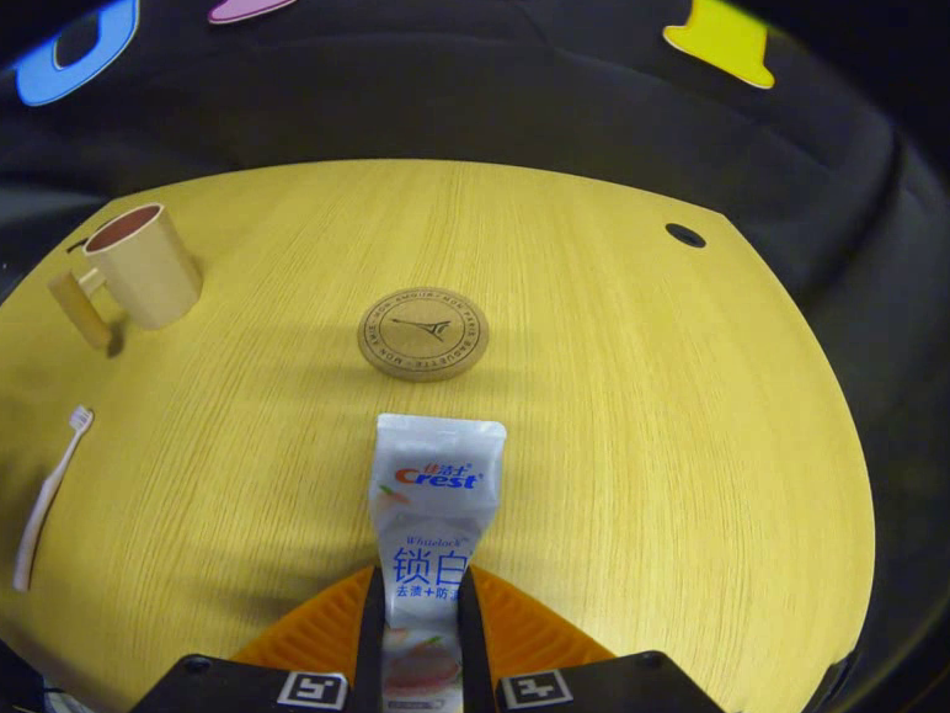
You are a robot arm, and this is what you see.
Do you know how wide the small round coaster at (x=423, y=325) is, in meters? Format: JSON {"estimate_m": 0.094}
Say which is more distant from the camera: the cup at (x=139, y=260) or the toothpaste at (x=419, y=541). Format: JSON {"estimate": "cup"}
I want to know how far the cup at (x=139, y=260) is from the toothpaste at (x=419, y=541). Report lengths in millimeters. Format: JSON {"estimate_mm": 289}
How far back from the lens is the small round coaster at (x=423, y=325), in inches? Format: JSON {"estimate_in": 11.2}
